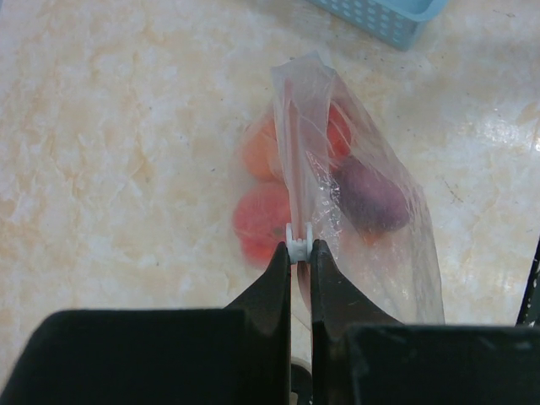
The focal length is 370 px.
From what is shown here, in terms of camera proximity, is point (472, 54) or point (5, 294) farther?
point (5, 294)

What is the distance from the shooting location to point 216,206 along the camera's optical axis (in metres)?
0.43

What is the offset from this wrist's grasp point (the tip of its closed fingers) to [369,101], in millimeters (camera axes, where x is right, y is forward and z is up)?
(95, 244, 130)

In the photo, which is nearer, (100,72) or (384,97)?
(384,97)

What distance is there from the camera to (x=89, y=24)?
0.48 m

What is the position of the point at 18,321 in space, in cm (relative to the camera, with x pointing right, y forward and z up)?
(-31.8, 49.1, -15.1)

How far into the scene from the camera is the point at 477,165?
36.3 cm

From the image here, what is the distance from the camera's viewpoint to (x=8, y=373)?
1.614ft

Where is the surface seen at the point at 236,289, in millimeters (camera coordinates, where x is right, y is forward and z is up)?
(-37, 423, -100)

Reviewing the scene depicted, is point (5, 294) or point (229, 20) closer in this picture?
point (229, 20)

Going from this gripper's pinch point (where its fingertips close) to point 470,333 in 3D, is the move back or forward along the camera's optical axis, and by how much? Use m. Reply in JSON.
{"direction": "back", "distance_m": 0.117}

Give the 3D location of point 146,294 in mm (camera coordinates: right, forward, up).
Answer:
(-146, 449, -110)

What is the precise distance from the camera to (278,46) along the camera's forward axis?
1.374 feet

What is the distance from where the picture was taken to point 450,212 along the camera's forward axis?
0.37 meters

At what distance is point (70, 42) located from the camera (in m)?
0.48

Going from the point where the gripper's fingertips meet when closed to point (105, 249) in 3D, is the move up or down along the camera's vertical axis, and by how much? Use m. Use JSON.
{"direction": "down", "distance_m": 0.038}

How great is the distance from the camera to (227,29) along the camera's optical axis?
1.425 ft

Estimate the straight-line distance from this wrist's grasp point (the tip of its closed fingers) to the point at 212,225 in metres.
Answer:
0.29

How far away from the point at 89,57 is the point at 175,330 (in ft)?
1.74

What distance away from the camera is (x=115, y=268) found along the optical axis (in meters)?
0.46

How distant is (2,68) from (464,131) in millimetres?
581

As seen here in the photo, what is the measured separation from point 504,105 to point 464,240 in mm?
148

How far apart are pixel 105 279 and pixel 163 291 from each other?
7.7cm

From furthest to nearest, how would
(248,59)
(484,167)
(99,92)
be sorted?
(99,92) → (248,59) → (484,167)

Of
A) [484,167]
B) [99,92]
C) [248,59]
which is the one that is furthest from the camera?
[99,92]

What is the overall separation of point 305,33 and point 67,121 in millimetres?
316

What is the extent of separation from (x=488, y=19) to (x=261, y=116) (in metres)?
0.27
